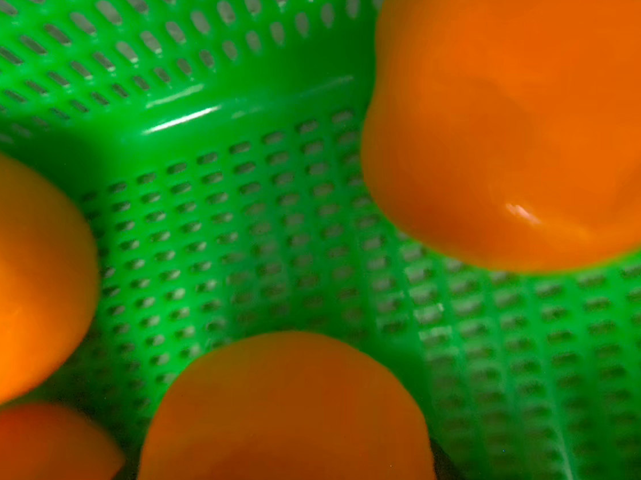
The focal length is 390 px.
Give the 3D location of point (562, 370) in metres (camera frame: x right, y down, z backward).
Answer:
(0.074, 0.038, -0.124)

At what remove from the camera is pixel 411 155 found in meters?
0.08

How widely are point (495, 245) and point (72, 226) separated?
113 millimetres

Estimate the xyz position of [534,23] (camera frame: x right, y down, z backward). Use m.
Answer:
(0.038, -0.036, -0.073)

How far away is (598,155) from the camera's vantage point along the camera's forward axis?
0.07 m

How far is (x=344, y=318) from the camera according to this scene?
0.418 ft

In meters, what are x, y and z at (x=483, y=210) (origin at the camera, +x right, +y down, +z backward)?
(0.032, -0.005, -0.079)

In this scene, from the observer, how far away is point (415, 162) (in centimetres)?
8.2

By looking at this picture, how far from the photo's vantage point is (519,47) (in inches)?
2.92

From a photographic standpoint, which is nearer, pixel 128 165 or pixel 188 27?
pixel 188 27

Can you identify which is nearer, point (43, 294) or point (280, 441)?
point (280, 441)

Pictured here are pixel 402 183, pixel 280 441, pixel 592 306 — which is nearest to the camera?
pixel 280 441

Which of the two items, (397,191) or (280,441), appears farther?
(397,191)

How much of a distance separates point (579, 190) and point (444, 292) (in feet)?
0.18

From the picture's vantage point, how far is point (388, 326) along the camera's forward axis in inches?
5.00

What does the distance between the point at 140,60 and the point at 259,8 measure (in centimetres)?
3.5

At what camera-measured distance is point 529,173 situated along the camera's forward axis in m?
0.07

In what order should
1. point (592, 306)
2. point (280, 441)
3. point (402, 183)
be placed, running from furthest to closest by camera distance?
point (592, 306)
point (402, 183)
point (280, 441)

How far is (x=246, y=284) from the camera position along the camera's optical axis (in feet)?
0.42

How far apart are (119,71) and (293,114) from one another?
5.2 cm

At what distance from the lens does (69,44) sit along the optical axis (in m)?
0.09

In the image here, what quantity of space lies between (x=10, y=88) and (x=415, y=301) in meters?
0.13
